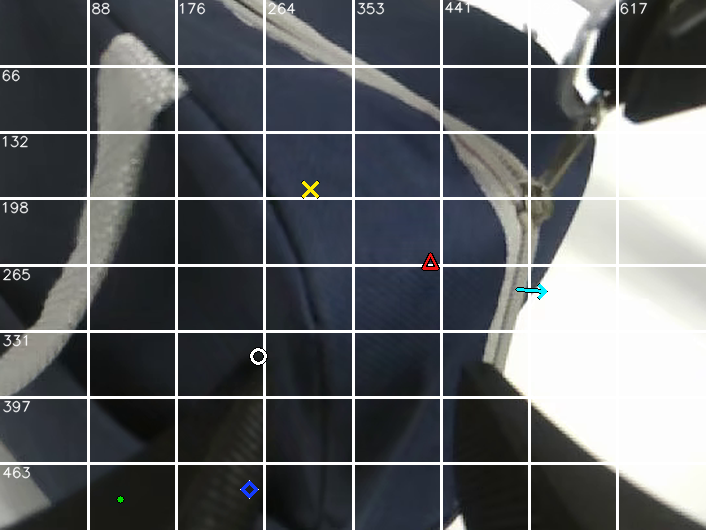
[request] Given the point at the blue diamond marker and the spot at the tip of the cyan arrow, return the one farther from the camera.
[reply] The spot at the tip of the cyan arrow, by depth.
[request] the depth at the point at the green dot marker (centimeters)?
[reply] 7.2 cm or so.
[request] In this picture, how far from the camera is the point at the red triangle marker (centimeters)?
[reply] 11.4 cm.
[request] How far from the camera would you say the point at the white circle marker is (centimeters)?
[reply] It's 12.1 cm away.
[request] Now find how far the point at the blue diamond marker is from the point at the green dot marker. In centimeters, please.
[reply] That's roughly 3.2 cm.
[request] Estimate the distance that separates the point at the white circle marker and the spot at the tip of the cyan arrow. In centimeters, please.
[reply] Close to 31.7 cm.
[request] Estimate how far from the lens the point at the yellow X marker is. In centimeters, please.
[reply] It's roughly 10.9 cm from the lens.
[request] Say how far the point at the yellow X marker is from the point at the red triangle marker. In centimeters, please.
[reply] roughly 2.5 cm
